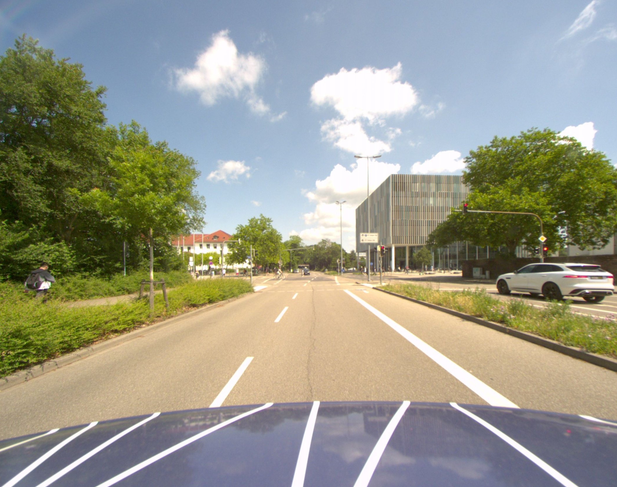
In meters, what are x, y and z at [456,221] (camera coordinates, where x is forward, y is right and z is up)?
(29.20, 16.36, 2.34)

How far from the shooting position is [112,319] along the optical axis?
6.14 metres

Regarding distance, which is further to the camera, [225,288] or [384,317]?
[225,288]

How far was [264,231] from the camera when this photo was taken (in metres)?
54.4

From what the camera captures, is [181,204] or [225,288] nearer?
[181,204]

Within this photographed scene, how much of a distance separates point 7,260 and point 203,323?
26.8 feet

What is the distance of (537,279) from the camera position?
11445 mm

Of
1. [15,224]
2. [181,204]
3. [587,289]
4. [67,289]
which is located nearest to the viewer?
[181,204]

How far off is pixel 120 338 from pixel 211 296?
5.09m

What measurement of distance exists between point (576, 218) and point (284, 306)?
32871mm

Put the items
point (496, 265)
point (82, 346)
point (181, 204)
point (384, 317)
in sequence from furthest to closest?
point (496, 265) → point (181, 204) → point (384, 317) → point (82, 346)

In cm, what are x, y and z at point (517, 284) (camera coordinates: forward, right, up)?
(1255, 1026, -203)

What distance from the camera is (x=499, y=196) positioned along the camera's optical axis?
24.3 metres

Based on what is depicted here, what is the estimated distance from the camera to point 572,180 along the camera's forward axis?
84.3 feet

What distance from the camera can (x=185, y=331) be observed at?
7.22 meters

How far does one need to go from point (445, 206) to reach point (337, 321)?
79.9m

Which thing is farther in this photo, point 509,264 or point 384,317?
point 509,264

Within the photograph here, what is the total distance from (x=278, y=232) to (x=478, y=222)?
36061 millimetres

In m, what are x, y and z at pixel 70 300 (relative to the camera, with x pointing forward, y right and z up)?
(11.91, -10.46, -2.55)

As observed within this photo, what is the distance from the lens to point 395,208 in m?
76.0

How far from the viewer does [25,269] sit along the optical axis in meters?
11.1

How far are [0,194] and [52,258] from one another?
10.5 ft

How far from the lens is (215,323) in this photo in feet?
27.0
